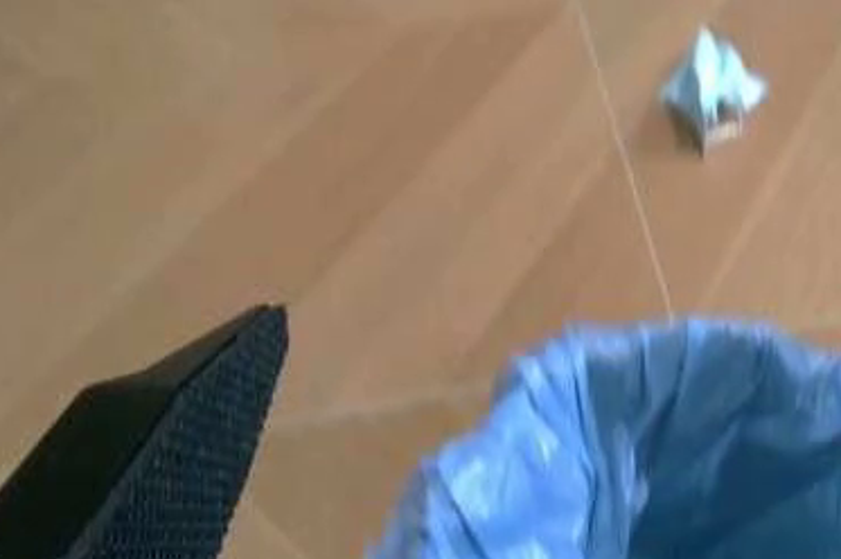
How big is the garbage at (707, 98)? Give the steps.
Actual size ≈ 9.0 cm
Edge pixels: (688, 126), (739, 54)
Size in the image = √((739 - 688)² + (126 - 54)²) = 88 px
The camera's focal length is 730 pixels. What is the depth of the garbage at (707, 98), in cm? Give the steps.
Depth = focal length · actual size / size in the image = 730 · 9.0 / 88 = 74.7 cm
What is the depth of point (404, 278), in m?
0.641
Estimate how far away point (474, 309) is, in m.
0.623
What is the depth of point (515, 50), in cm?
79.6
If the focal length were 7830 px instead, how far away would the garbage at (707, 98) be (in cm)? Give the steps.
Depth = focal length · actual size / size in the image = 7830 · 9.0 / 88 = 800.8 cm
